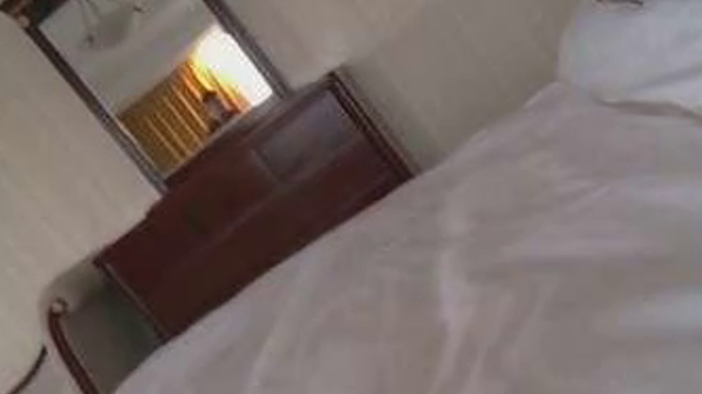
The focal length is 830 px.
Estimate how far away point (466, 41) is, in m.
3.352
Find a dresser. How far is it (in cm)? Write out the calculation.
Pixel: (289, 171)
Edge pixels: (119, 285), (371, 116)
Size in pixels = √((371 - 119)² + (285 - 116)²) = 303 px
Real size ≈ 117.3 cm
Depth = focal length × real size / size in pixels = 830 × 117.3 / 303 = 321.3 cm
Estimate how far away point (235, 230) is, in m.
3.121
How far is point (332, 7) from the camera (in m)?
3.336
